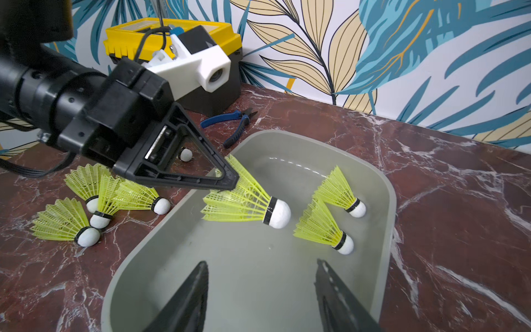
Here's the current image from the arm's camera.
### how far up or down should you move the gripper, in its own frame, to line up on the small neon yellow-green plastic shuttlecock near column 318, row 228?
Down by 3.9 inches.

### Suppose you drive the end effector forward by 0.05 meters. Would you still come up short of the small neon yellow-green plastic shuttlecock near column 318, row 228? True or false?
True.

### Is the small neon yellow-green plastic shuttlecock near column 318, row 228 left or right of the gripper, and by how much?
Right by 3.0 inches.

